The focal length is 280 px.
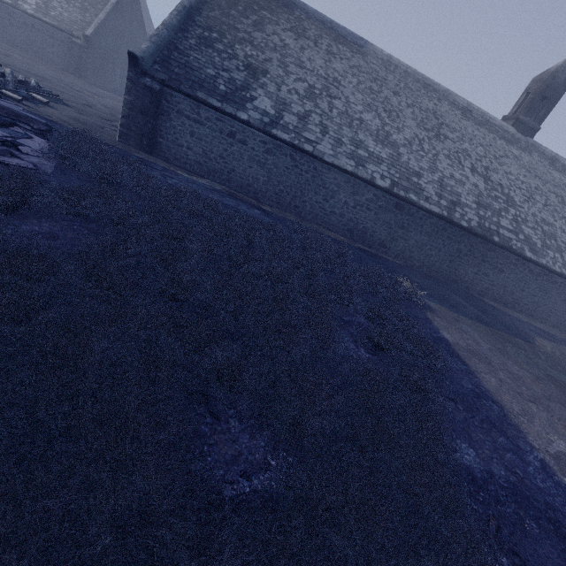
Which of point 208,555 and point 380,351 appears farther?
point 380,351

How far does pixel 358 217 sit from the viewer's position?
546 inches

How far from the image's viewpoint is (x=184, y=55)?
11797mm

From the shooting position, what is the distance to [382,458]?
3.42m

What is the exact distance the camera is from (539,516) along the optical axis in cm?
407

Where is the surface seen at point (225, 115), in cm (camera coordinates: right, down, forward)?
(-238, -699, 1180)

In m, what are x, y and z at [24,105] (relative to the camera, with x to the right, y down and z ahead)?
(-9.83, -6.74, 10.75)

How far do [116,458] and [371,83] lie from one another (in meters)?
18.4

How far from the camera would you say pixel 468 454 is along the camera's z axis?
4.55 m

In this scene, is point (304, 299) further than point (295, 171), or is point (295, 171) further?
point (295, 171)

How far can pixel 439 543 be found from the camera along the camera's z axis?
9.37 feet

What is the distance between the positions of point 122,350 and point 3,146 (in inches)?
288

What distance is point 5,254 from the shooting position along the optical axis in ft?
11.9

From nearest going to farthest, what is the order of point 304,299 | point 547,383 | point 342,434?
point 342,434 < point 304,299 < point 547,383

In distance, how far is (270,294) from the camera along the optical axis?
5.33m

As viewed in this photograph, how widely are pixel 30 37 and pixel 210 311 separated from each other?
3399cm

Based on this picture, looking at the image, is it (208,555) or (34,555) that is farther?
(208,555)

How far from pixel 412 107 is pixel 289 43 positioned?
7.24m

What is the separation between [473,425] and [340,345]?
2.98 meters

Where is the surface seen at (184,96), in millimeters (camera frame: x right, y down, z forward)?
(-4037, -7621, 11586)

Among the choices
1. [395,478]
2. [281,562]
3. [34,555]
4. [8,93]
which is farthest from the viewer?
[8,93]

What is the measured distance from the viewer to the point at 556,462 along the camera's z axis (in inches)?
212

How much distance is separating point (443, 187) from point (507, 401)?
11.1 m
